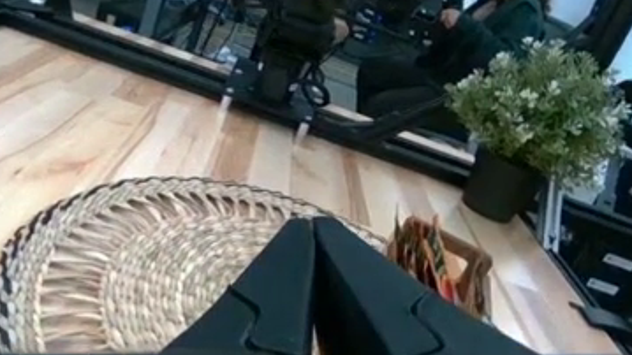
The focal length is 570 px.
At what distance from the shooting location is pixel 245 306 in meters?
0.07

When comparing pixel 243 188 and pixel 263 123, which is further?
pixel 263 123

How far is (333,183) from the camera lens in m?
0.65

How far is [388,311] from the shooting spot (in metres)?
0.07

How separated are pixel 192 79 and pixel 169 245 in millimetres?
392

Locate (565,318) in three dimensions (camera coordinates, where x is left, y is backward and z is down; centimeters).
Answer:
(-23.4, -56.7, 13.3)

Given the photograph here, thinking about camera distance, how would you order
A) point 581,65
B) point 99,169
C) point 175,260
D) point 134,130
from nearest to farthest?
point 175,260
point 99,169
point 134,130
point 581,65

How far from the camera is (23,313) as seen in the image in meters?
0.30

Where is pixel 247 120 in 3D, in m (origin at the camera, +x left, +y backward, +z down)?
(0.090, -0.729, -0.074)

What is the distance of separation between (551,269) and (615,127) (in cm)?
17.1

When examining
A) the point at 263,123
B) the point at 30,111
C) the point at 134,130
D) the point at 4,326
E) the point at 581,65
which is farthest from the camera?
the point at 263,123

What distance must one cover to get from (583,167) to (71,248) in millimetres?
536

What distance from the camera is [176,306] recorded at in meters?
0.36

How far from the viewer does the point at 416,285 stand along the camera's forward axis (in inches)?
3.11

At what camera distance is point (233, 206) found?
50.0 centimetres

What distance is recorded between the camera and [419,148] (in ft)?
2.73

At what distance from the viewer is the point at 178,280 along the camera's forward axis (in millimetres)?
381

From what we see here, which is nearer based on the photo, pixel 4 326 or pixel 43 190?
pixel 4 326

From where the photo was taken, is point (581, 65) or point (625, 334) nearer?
point (625, 334)

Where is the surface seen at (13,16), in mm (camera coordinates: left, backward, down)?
(401, -708, -213)

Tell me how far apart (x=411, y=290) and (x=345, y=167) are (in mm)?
635

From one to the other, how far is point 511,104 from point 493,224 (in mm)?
159

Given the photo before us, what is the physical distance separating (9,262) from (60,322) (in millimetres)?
57
